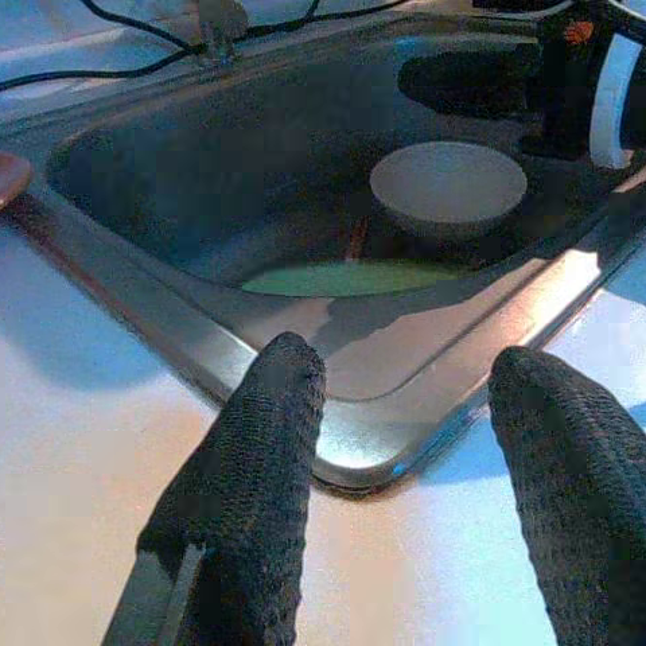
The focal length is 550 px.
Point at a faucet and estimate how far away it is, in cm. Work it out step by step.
Location: (222, 19)
Edges: (202, 32), (244, 32)
Size in pixels = 244 - 202 = 42 px
Actual size ≈ 3.7 cm
Depth = focal length × actual size / size in pixels = 550 × 3.7 / 42 = 48.5 cm
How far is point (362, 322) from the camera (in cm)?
19.3
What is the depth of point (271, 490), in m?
0.07
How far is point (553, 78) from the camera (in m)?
0.22
